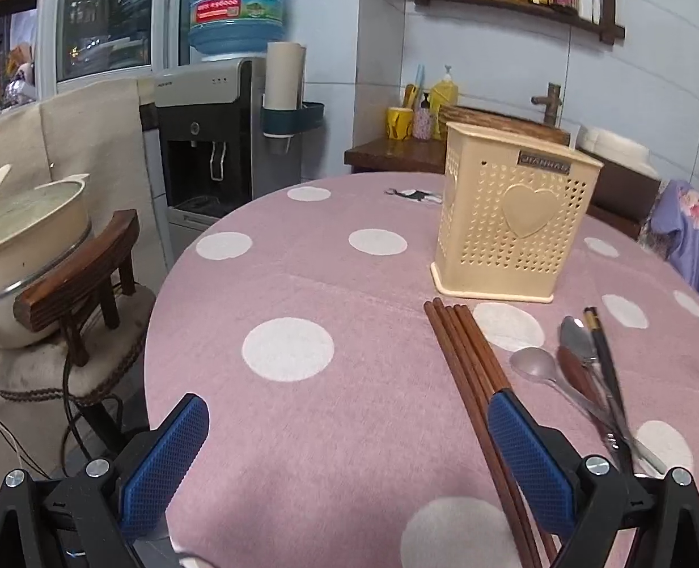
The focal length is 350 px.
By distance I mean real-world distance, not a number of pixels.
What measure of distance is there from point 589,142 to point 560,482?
84.4cm

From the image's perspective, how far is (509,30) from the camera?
85.9cm

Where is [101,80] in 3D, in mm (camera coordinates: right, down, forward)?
(-649, -544, 622)

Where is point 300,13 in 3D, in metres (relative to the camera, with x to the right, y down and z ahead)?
(-0.138, -0.766, 0.759)

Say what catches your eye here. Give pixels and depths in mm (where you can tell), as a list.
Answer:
- wooden sink counter (395, 156): 837 mm
- cream perforated utensil holder (514, 215): 274 mm
- round pink dotted table (325, 278): 343 mm
- water dispenser (217, 130)
- cream pot (13, 249)

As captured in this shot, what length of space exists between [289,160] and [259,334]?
783mm

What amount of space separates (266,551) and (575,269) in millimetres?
454

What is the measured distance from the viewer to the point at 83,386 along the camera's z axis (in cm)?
34.2

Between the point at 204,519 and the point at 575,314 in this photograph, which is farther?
the point at 575,314

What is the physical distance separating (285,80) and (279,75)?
1.7cm

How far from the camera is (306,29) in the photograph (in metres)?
0.781

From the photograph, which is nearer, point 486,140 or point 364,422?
point 364,422

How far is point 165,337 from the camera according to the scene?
0.258 metres

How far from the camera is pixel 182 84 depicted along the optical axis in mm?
687

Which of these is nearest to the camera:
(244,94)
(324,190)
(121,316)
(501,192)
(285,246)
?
(501,192)

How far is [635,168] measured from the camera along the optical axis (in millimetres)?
545

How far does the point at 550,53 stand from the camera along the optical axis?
0.840 meters

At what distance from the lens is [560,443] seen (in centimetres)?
7.3
